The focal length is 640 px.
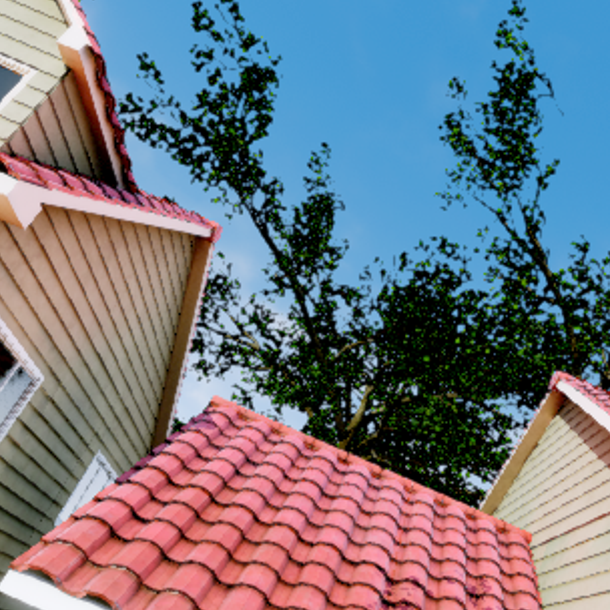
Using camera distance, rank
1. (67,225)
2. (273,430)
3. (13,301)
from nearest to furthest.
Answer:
1. (13,301)
2. (67,225)
3. (273,430)

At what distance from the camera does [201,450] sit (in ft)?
27.3

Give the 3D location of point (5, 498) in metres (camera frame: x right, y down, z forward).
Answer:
(-4.03, 2.67, 8.75)

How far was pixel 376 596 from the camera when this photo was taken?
645cm

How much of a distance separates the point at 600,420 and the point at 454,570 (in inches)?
105

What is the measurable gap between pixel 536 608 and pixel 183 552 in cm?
434

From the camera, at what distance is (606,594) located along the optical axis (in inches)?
235

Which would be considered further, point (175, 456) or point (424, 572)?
point (175, 456)

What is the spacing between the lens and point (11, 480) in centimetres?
873

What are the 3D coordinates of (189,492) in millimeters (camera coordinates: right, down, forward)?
(-1304, 2167, 7208)

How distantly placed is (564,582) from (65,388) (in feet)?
23.5

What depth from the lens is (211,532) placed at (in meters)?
6.62

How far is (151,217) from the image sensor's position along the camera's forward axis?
9.26 metres

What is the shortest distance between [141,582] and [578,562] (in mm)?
4966

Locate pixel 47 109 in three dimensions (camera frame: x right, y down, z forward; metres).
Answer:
(-2.75, -2.02, 7.70)

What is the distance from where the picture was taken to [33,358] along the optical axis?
8225mm

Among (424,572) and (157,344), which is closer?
(424,572)

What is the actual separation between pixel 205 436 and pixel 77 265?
266cm

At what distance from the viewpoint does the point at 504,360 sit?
17298mm

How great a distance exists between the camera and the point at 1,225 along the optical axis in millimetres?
6859

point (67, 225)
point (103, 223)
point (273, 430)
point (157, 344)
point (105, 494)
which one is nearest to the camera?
point (105, 494)

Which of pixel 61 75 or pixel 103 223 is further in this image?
pixel 103 223

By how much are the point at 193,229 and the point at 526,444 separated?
6.87 metres
